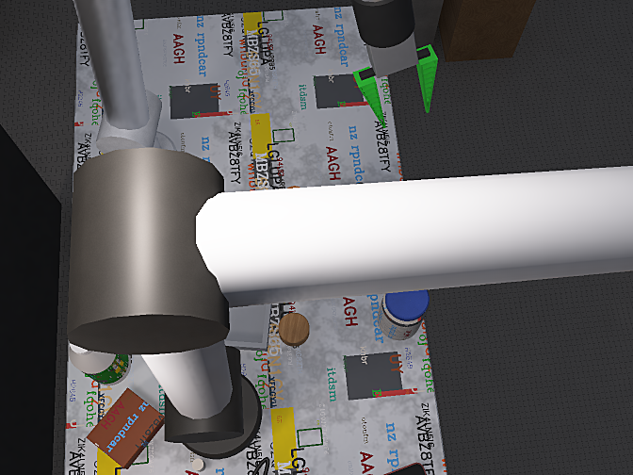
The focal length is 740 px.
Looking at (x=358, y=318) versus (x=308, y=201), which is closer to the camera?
(x=308, y=201)

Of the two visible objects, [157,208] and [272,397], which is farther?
[272,397]

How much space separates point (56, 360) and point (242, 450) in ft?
3.18

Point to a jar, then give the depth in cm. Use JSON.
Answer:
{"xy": [402, 313], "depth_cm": 100.2}

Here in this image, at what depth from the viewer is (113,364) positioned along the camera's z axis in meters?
1.01

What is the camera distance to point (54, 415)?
179.8 centimetres

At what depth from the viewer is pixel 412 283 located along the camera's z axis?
466 millimetres

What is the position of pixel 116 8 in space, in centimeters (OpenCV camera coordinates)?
(-21.4, -24.6, 80.5)

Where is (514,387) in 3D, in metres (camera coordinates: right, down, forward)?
(0.491, 0.372, 1.826)

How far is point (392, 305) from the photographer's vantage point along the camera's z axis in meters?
1.00

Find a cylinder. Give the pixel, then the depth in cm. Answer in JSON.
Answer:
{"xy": [294, 329], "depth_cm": 108.9}

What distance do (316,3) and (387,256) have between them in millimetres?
1941

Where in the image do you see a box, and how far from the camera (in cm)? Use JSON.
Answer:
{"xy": [126, 429], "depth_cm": 103.3}

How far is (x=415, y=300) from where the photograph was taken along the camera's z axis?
3.309 feet

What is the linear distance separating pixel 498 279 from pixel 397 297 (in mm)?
535

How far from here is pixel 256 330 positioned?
43.69 inches

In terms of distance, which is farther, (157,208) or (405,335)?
(405,335)

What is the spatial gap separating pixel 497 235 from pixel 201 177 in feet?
0.61

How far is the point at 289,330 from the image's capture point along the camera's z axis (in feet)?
3.57

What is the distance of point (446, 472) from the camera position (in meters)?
1.04
